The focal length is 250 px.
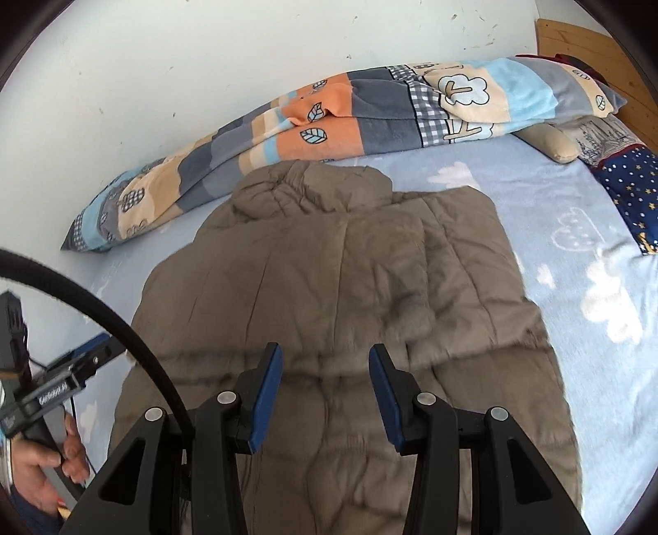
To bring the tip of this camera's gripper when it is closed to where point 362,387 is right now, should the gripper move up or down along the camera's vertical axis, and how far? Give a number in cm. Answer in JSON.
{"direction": "down", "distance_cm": 4.2}

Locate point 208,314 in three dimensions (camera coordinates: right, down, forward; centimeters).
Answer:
(-10.6, 2.7, 21.4)

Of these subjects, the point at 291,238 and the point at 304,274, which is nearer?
the point at 304,274

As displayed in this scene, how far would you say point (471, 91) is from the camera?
305 mm

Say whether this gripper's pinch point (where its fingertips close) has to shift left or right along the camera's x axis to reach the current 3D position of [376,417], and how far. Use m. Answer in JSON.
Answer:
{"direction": "right", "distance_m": 0.036}

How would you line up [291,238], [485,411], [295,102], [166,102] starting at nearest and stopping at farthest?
1. [485,411]
2. [291,238]
3. [295,102]
4. [166,102]

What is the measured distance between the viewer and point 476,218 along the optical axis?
0.707ft

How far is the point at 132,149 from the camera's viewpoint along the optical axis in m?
0.828

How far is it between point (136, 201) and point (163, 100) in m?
0.545

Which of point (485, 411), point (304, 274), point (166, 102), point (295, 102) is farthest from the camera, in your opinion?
point (166, 102)

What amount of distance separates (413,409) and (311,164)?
38.3cm

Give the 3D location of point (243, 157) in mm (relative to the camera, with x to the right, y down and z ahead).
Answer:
(-176, -277, 483)

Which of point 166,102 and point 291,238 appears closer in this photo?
point 291,238

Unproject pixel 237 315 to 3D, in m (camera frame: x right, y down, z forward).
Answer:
(-0.075, 0.027, 0.207)

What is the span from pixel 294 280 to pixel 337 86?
46.7cm

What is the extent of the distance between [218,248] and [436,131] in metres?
0.448

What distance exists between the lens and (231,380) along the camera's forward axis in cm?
21.7

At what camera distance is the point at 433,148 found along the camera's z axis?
425 mm

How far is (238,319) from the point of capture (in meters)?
0.205

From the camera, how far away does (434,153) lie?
416 millimetres

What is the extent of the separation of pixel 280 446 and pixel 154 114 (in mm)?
1235

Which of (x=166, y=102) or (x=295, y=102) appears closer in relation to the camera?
(x=295, y=102)

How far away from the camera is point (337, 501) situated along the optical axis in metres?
0.129

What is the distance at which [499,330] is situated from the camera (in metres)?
0.162

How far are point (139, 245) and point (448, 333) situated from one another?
0.802 meters

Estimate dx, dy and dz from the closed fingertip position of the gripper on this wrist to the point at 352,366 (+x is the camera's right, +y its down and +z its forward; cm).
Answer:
(2.1, 2.8, 6.2)

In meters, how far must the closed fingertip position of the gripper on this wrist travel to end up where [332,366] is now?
0.071
